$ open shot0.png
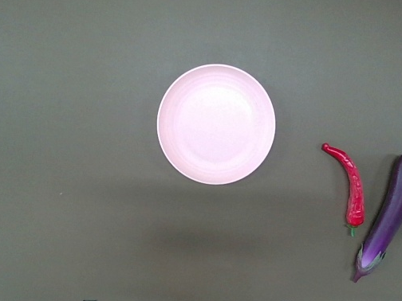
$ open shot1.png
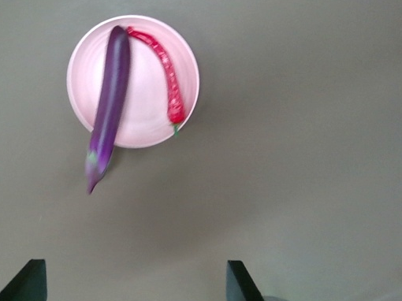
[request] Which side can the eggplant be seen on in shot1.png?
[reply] left
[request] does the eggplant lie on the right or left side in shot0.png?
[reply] right
